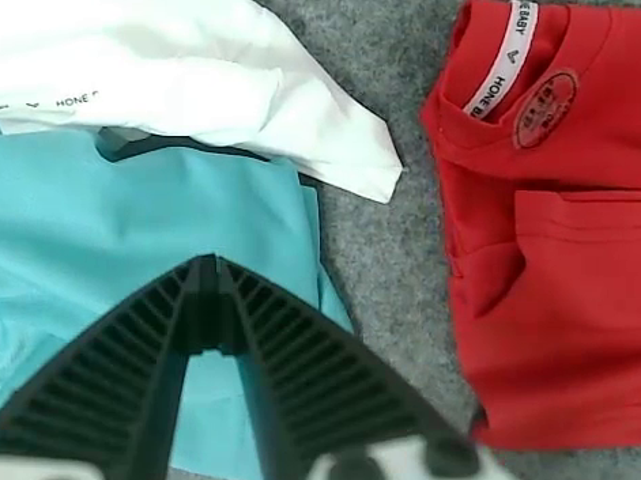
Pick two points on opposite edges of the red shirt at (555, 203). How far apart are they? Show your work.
True span ≈ 18.3 cm
Endpoints: (555, 6), (555, 448)
Apparent span = 448 − 6 = 442 px
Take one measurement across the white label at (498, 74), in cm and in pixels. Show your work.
True span ≈ 5.1 cm
Endpoints: (479, 118), (531, 1)
Apparent span = √((531 − 479)² + (118 − 1)²) = 128 px
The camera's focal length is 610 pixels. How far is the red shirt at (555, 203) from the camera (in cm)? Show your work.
Distance from the camera = focal length × true span ÷ apparent span = 610 × 18.3 ÷ 442 = 25.3 cm
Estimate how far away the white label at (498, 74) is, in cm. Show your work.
Distance from the camera = focal length × true span ÷ apparent span = 610 × 5.1 ÷ 128 = 24.3 cm
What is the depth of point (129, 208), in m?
0.223
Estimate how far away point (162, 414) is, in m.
0.094
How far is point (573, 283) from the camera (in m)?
0.251
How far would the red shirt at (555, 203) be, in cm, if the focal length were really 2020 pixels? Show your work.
Distance from the camera = focal length × true span ÷ apparent span = 2020 × 18.3 ÷ 442 = 83.6 cm
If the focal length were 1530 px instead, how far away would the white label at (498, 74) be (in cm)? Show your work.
Distance from the camera = focal length × true span ÷ apparent span = 1530 × 5.1 ÷ 128 = 61.0 cm
